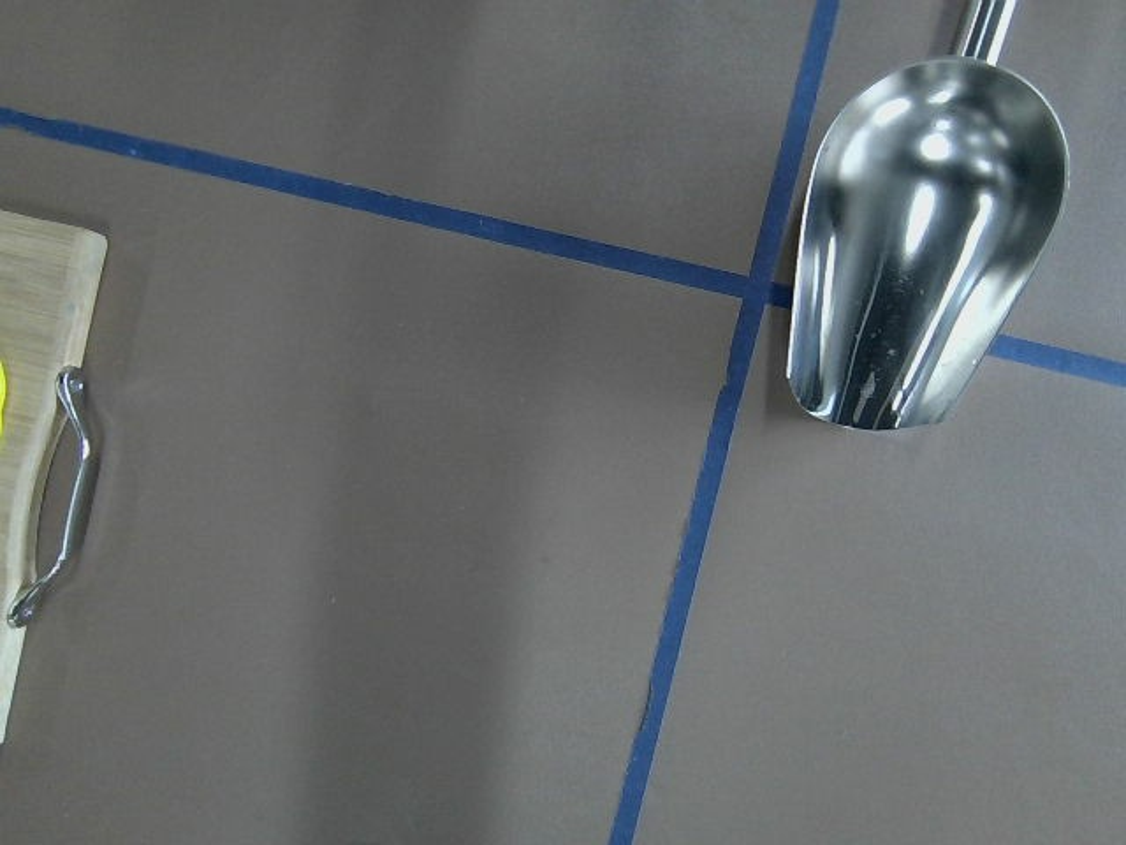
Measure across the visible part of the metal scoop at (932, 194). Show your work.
Real size ≈ 14.8 cm
Edge pixels: (824, 418), (994, 67)
Size in pixels = √((994 - 824)² + (418 - 67)²) = 390 px
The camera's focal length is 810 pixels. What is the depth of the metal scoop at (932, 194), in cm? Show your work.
Depth = focal length × real size / size in pixels = 810 × 14.8 / 390 = 30.7 cm
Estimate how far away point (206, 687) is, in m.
0.37
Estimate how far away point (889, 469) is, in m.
0.36
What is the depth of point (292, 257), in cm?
36.6
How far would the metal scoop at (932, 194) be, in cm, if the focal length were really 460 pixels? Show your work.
Depth = focal length × real size / size in pixels = 460 × 14.8 / 390 = 17.5 cm
